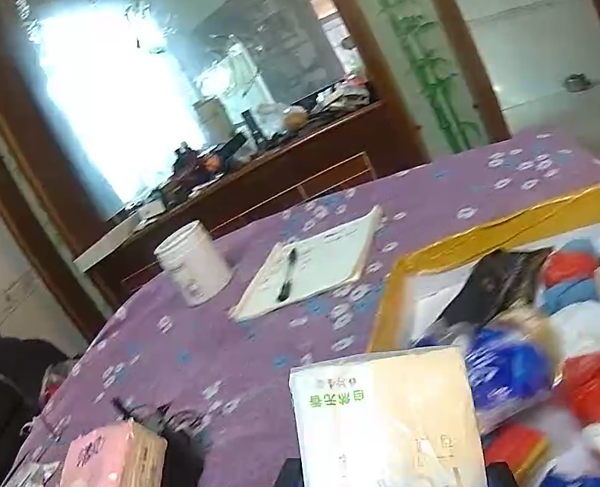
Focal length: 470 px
**Question:** Distance of the surface at (155, 377) from the lens? (in cm) A rough figure will do.
**Answer:** 57

**Question:** What's the range from the camera to the surface at (90, 29)? (in cm) A rough figure will do.
**Answer:** 150

**Question:** Distance from camera to the surface at (171, 394): does it exceed 20 centimeters?
**Answer:** Yep

**Question:** From this vantage point, how far off is the cream tissue pack located at (393, 479)? (in cm) A rough figure will do.
**Answer:** 10

**Question:** how far apart the cream tissue pack located at (393, 479) and the surface at (171, 394)
(in cm) A rough figure will do.
**Answer:** 44

**Question:** How far away from the viewer does the surface at (341, 120) sit? (in cm) A rough figure will do.
**Answer:** 128

**Question:** What's the distance from my viewpoint to the surface at (447, 247)? (in cm) A rough figure will do.
**Answer:** 37

**Question:** The surface at (155, 377) to the surface at (341, 120), how far? (in cm) A rough figure will do.
**Answer:** 93

